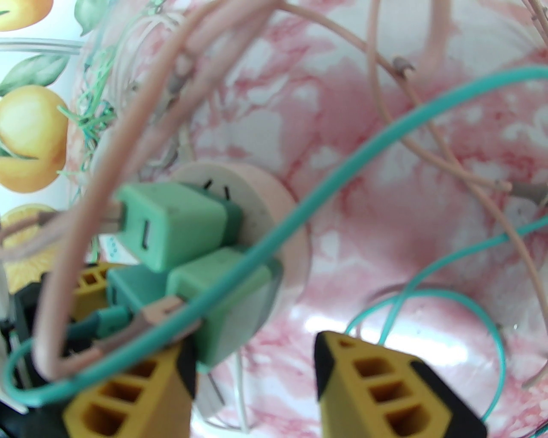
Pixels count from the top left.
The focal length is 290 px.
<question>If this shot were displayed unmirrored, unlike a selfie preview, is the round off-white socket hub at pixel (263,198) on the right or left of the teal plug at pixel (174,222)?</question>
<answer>right</answer>
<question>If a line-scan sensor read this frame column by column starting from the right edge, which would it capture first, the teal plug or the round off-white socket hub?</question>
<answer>the round off-white socket hub</answer>
